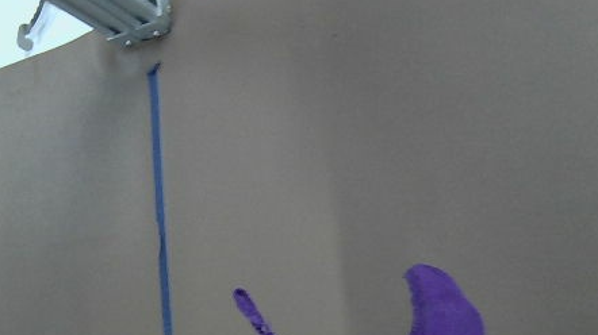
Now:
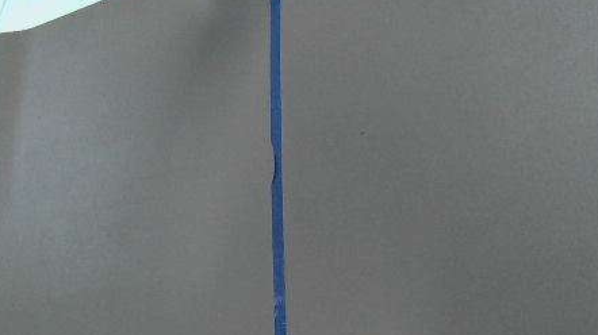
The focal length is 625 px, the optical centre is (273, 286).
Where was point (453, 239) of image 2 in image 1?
[301, 320]
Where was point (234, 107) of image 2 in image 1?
[126, 184]
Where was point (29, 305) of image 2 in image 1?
out of view
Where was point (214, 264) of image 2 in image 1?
[118, 328]
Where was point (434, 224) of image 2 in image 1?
[286, 306]
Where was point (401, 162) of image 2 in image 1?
[260, 248]
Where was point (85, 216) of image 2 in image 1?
[12, 276]
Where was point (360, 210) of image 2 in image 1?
[230, 288]
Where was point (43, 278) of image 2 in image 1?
out of view
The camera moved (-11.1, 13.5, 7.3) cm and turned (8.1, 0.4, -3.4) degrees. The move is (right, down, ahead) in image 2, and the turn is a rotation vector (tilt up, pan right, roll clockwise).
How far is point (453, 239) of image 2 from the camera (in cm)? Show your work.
Same point in image 1: (301, 320)
Lens distortion: small
With the camera's turn undone = (301, 320) rotated by (-8.1, -0.4, 3.4) degrees = (292, 411)
Disparity in y = 411 − 239 = 172 px
Pixels from centre = 411 − 286 = 125 px
Depth = (focal length × move down − pixels from centre × move ahead) ÷ disparity = (625 × 13.5 − 125 × 7.3) ÷ 172 = (8437.5 − 912.5) ÷ 172 = 7525 ÷ 172 = 43.8 cm
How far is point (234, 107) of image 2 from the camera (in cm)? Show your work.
Same point in image 1: (126, 184)
Lens distortion: small
With the camera's turn undone = (126, 184) rotated by (-8.1, -0.4, 3.4) degrees = (127, 265)
Disparity in y = 265 − 107 = 158 px
Pixels from centre = 265 − 286 = -21 px
Depth = (focal length × move down − pixels from centre × move ahead) ÷ disparity = (625 × 13.5 − (-21) × 7.3) ÷ 158 = (8437.5 − (-153.3)) ÷ 158 = 8590.8 ÷ 158 = 54.4 cm
